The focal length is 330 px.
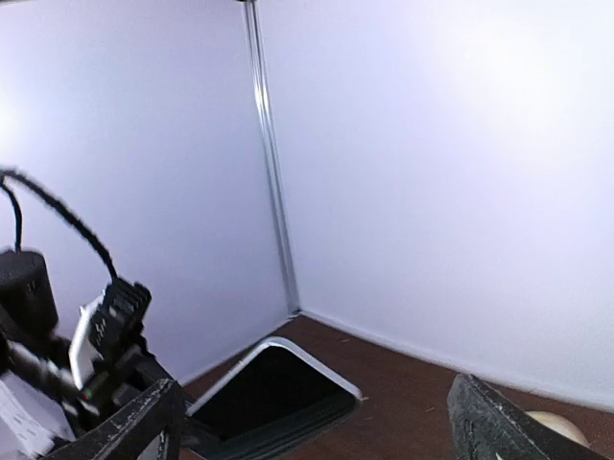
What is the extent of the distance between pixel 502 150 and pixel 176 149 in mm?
682

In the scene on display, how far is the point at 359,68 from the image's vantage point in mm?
652

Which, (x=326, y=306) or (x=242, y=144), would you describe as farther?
(x=326, y=306)

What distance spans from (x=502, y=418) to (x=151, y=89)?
78.6 centimetres

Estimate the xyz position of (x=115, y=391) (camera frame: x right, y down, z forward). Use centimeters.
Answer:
(-13.5, 11.3, 17.6)

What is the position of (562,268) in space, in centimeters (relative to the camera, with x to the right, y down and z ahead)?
(45.4, 7.4, 46.5)

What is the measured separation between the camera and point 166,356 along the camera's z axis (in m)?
0.70

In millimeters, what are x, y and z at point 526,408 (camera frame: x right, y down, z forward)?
(419, 354, 472)

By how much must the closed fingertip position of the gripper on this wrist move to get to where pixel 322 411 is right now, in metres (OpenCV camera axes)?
(0.005, 0.059, 0.088)

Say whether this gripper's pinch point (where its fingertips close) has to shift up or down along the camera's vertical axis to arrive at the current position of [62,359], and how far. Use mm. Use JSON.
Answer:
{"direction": "down", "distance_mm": 49}

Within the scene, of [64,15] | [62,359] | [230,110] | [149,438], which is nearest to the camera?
[149,438]

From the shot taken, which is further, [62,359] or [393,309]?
[393,309]

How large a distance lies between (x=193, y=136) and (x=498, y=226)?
2.274ft

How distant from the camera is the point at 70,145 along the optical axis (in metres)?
0.52

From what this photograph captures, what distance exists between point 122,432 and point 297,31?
0.87 metres

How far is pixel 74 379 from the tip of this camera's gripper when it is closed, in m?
0.20

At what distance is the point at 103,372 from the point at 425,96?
0.65 metres

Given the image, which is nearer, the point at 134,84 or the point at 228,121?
the point at 134,84

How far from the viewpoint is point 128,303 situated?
6.66 inches

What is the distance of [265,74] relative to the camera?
0.84 metres

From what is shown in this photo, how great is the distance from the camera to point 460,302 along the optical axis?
0.63 m

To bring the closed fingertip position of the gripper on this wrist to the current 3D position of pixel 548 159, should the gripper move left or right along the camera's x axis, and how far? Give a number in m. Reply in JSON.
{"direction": "right", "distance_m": 0.400}

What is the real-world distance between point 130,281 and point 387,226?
1.925 feet

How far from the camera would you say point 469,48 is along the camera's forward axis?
0.48 meters

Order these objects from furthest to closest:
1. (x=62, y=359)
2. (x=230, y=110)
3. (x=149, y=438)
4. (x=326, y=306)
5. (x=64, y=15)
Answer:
(x=326, y=306)
(x=230, y=110)
(x=64, y=15)
(x=62, y=359)
(x=149, y=438)

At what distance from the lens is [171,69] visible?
0.66 meters

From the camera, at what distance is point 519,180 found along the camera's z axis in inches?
19.36
